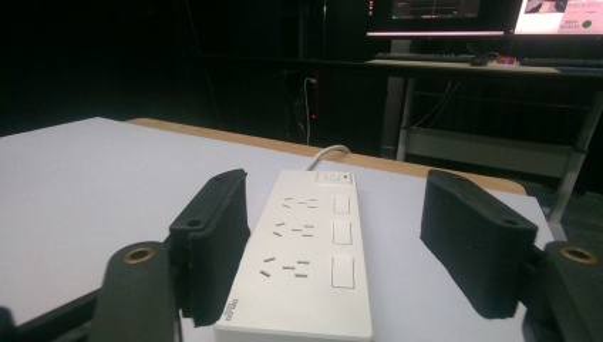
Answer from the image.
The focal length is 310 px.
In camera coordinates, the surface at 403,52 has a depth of 1.69 meters.
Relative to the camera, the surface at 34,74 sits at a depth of 1.07 meters.
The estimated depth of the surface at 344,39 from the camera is 2.10 meters.
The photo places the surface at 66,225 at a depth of 0.29 meters.
